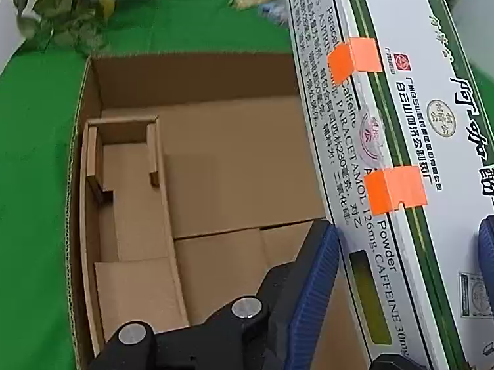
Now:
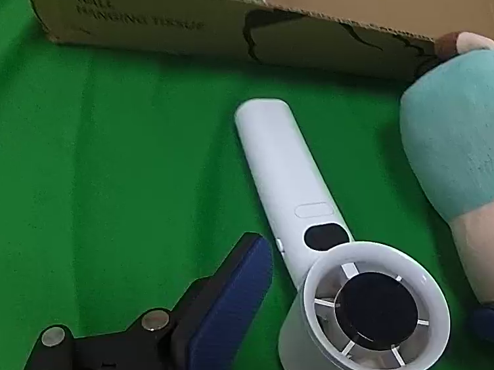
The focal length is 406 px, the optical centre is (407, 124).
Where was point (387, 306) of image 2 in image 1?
moved
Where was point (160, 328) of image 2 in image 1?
on the gripper
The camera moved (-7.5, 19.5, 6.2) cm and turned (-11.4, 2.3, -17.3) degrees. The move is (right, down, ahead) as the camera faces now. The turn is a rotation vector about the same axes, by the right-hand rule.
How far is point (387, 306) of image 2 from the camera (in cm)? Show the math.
In image 1: it moved, so can't triangulate
Depth ≈ 15.2 cm
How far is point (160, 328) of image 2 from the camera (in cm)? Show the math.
In image 1: it moves with the camera, so can't triangulate
Depth ≈ 6.3 cm
